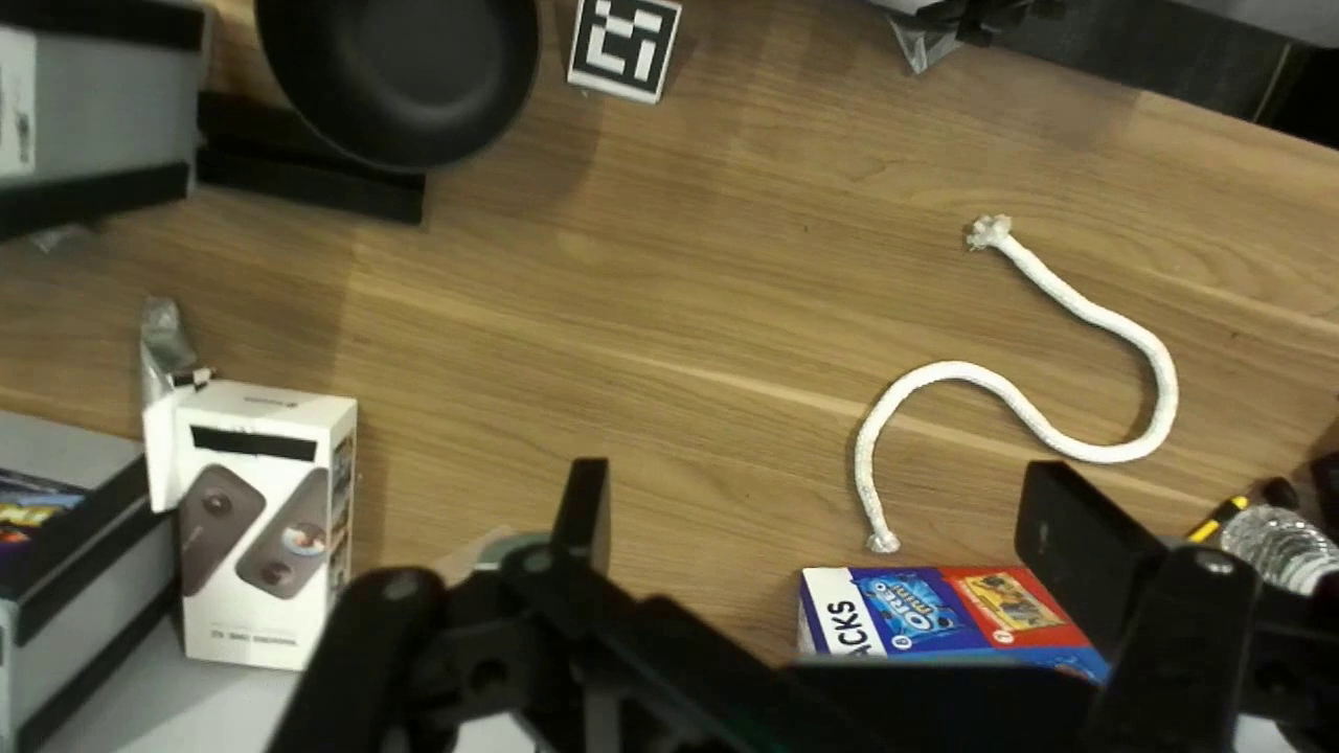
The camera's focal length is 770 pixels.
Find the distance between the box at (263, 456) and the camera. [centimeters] 56.9 cm.
